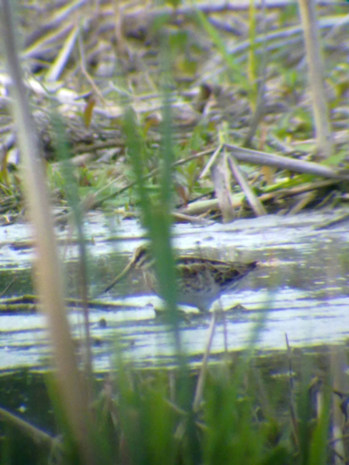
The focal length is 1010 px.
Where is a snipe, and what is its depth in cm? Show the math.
Pixel: (191, 276)
Edges: (121, 272), (253, 269)
Apparent size = sqrt((253 - 121)**2 + (272 - 269)**2) = 132 px
Actual size ~ 19.5 cm
Distance = focal length * actual size / apparent size = 1010 * 19.5 / 132 = 149.2 cm
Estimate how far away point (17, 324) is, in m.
1.390
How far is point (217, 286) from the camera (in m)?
1.473
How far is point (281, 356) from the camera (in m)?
1.212
